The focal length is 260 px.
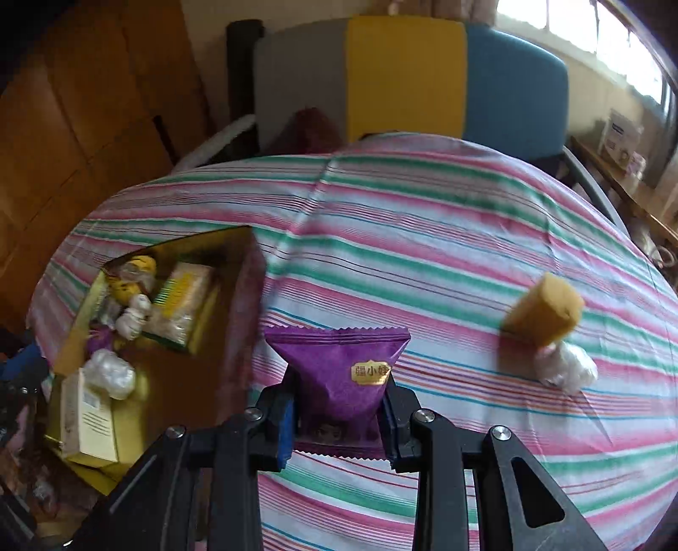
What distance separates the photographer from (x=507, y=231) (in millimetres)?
287

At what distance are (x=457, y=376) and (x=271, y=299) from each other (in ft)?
0.613

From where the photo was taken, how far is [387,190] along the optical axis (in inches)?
13.64

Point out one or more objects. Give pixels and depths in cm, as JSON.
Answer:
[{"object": "purple foil snack packet", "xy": [339, 373], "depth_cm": 9.4}]

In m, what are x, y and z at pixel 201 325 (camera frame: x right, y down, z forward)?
(-0.142, 0.031, 0.246)

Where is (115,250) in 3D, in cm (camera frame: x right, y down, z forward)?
(-44.3, -9.1, 37.3)

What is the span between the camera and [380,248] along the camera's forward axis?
0.285 m

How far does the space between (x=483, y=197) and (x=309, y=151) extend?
1.828 ft

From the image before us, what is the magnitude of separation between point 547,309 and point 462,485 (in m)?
0.194

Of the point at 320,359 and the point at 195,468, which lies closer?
the point at 195,468

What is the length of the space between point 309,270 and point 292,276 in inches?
0.75

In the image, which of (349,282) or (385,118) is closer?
(349,282)

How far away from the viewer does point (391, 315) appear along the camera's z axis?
23.6cm

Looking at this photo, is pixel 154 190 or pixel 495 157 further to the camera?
pixel 154 190

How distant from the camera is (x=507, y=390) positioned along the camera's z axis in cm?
18.2

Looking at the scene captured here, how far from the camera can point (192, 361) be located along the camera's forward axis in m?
0.223

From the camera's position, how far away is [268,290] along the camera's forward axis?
264 mm

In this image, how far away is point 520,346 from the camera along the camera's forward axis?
0.668 feet
